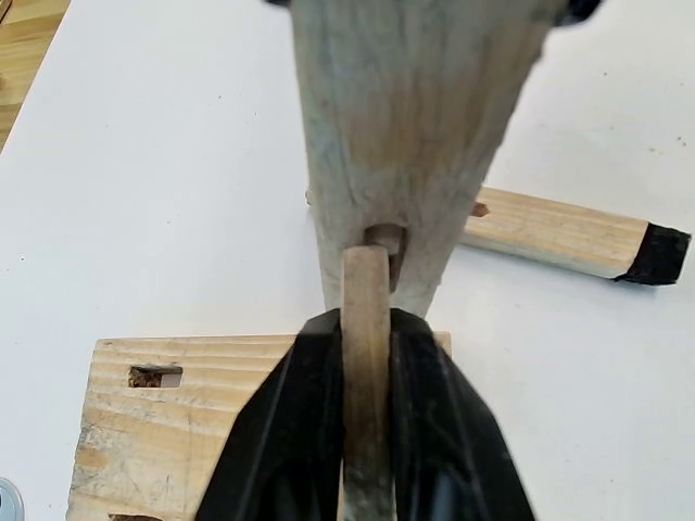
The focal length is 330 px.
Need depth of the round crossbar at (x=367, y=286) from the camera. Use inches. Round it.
3 in

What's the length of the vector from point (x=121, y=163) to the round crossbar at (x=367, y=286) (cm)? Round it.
32 cm

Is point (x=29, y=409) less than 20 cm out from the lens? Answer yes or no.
no

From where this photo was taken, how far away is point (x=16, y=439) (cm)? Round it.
24 cm

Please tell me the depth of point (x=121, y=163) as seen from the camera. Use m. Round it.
0.29 m

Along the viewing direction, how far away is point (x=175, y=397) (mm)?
175 mm

